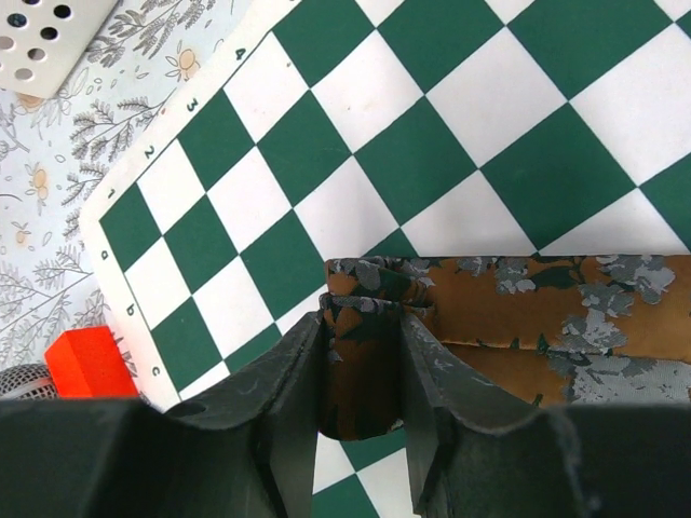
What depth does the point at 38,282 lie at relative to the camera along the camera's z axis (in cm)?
30.4

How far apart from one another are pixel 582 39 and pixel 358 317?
0.121m

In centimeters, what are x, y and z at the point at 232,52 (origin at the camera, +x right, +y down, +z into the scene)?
(-5.4, -9.9, 22.6)

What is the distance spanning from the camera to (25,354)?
1.021ft

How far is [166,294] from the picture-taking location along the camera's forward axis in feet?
0.809

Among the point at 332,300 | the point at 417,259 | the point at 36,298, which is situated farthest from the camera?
the point at 36,298

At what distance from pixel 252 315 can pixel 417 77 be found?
0.419 feet

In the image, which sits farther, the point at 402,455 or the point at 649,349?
the point at 402,455

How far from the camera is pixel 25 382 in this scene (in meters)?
0.249

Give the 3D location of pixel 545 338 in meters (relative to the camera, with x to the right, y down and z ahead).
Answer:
(0.066, 0.026, 0.148)

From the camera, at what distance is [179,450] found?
0.042 m

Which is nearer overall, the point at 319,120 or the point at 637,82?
the point at 637,82

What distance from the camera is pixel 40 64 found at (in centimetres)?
26.9

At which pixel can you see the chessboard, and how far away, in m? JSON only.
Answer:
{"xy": [513, 130], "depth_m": 0.164}

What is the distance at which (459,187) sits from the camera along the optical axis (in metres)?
0.173

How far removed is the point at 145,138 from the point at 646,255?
0.240 m

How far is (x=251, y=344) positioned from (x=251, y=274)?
0.108 feet

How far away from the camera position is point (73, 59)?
0.912ft
